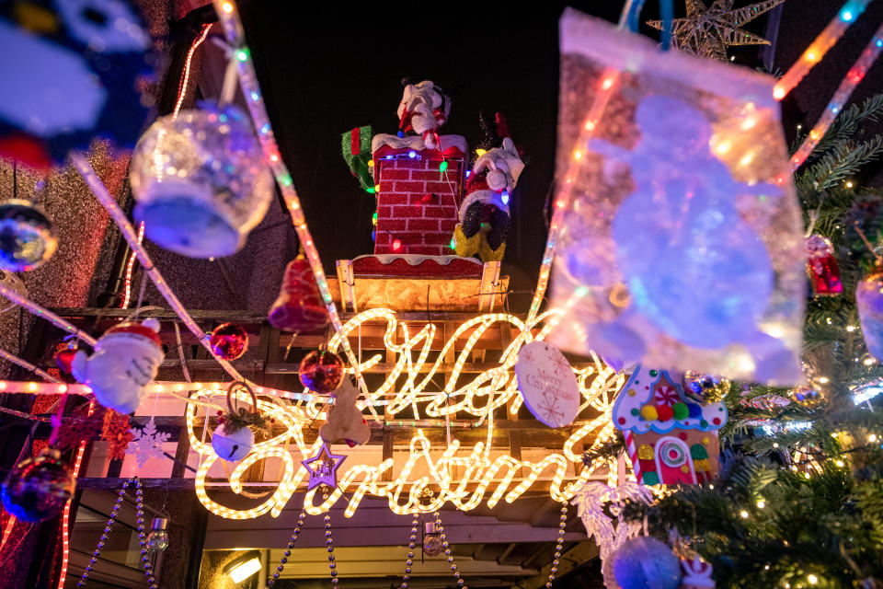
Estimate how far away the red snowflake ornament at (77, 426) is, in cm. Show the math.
Edges: (55, 447), (104, 408)
Physical size ~ 34.8 cm
Apparent size = sqrt((104 - 55)**2 + (447 - 408)**2) = 63 px
Focal length ~ 540 px
Distance = focal length * physical size / apparent size = 540 * 34.8 / 63 = 298.3 cm
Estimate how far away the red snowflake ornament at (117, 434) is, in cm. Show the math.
Edges: (120, 413), (112, 459)
Physical size ~ 24.7 cm
Apparent size = sqrt((120 - 112)**2 + (459 - 413)**2) = 47 px
Distance = focal length * physical size / apparent size = 540 * 24.7 / 47 = 283.8 cm
